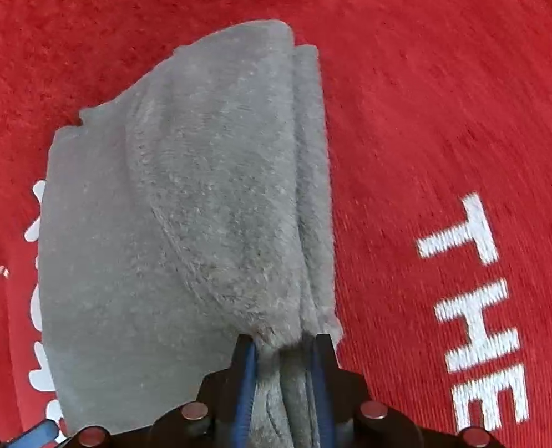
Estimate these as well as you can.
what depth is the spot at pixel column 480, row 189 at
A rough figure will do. around 13cm
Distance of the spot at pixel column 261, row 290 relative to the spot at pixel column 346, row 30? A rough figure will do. around 16cm
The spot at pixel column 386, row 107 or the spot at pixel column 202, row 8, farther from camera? the spot at pixel column 202, row 8
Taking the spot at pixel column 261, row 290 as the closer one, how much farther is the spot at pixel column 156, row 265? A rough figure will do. around 3cm
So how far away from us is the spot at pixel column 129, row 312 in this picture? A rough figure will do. around 16cm
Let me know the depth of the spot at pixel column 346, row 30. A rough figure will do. around 18cm
